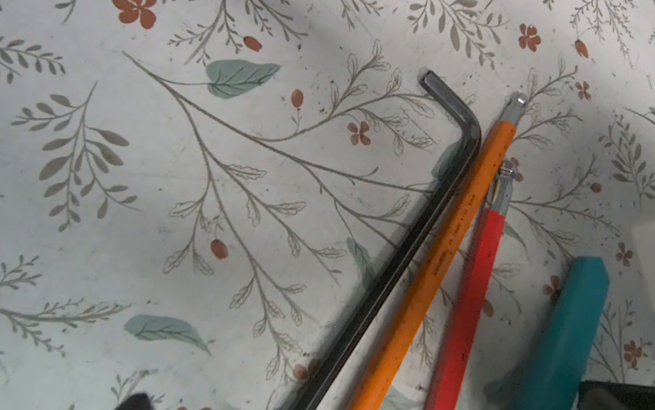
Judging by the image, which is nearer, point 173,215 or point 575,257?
point 173,215

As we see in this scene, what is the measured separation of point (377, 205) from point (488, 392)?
0.10 metres

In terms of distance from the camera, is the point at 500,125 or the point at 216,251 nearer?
the point at 216,251

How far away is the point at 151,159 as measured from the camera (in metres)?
0.18

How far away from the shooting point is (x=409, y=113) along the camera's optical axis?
0.708 ft

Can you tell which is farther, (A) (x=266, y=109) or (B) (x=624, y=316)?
(B) (x=624, y=316)

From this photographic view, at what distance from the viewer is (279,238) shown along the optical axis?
0.19m

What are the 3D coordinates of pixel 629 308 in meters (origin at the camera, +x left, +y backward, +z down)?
(-0.170, -0.232, 0.054)

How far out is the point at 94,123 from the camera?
18.0 centimetres

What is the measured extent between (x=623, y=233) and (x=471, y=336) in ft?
0.39

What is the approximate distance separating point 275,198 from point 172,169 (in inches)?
1.71

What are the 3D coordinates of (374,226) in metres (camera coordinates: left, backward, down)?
(-0.023, -0.203, 0.009)

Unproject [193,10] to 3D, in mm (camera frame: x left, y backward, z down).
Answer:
(60, -195, -82)

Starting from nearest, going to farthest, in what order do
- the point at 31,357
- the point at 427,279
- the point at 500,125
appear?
the point at 31,357 < the point at 427,279 < the point at 500,125

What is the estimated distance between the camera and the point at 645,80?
0.26 meters

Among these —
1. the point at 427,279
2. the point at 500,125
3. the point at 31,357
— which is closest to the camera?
the point at 31,357

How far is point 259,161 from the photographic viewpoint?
0.635 ft

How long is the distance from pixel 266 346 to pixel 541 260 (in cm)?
14.6

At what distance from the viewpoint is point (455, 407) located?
19.2cm

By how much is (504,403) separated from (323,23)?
193mm

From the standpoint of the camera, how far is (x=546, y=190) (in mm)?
229

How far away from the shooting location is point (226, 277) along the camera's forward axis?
0.18m

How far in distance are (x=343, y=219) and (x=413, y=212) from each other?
36 mm
